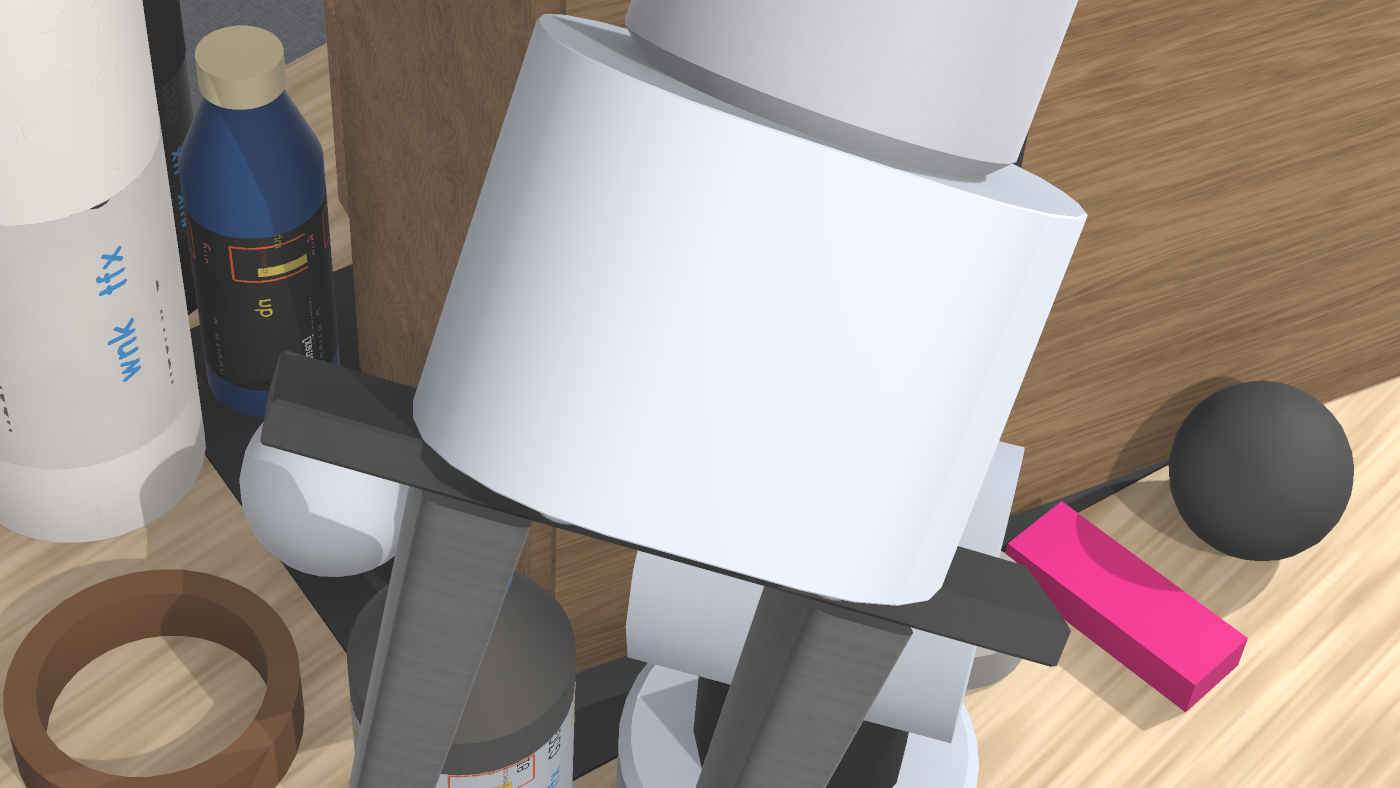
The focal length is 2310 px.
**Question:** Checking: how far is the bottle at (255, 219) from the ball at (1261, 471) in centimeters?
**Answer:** 36.7cm

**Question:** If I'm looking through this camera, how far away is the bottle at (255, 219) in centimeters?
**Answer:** 81.5cm

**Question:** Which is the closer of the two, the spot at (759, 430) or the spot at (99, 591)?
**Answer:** The spot at (759, 430)

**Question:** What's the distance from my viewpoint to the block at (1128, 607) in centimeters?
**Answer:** 82.9cm

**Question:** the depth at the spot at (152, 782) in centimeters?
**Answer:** 74.6cm

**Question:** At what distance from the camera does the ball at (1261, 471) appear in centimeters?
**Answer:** 82.3cm

